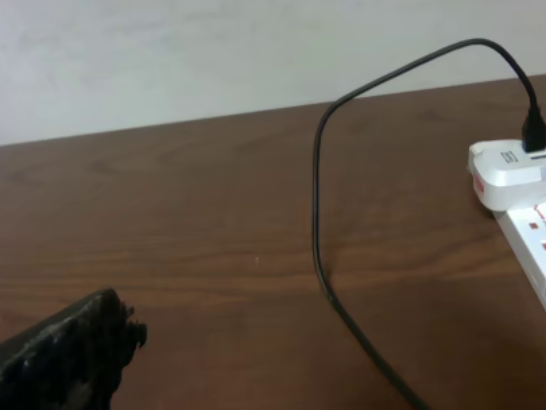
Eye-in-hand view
How much farther forward along the approach axis is the charger located at x=507, y=176 than the fingertips? Tell me briefly.

About 8.5 inches, forward only.

so is the charger located at x=507, y=176 left of the tool tip or what
Reply YES or NO.

NO.

